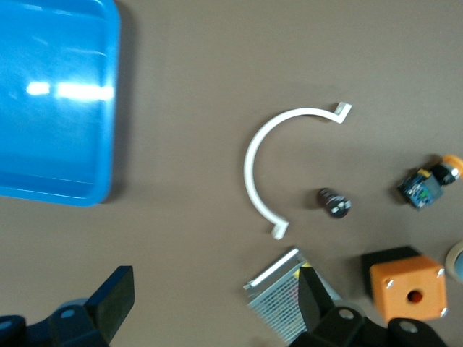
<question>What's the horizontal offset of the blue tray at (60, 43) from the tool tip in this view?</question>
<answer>8.2 in left</answer>
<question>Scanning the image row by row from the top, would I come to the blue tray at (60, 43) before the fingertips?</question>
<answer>yes</answer>
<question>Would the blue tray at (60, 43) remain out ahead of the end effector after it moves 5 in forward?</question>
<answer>yes</answer>
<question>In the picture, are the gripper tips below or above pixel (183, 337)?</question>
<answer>above</answer>
